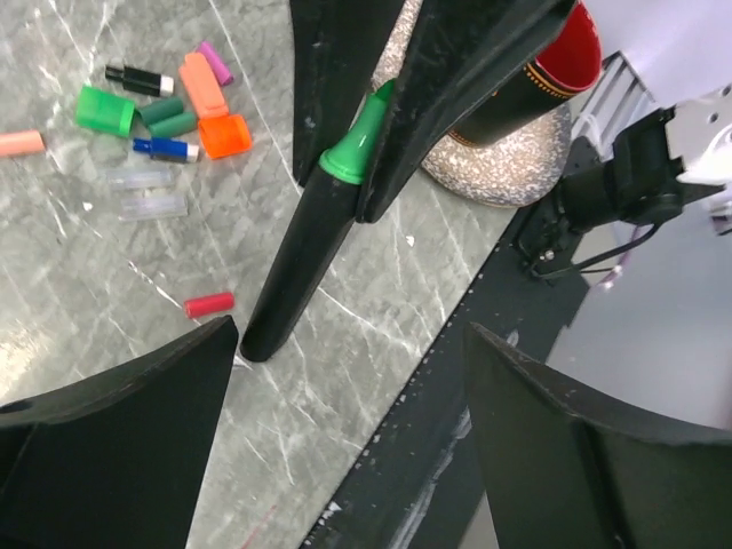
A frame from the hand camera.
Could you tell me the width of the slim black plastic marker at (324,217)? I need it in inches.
~0.6 in.
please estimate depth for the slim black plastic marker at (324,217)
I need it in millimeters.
~126 mm.
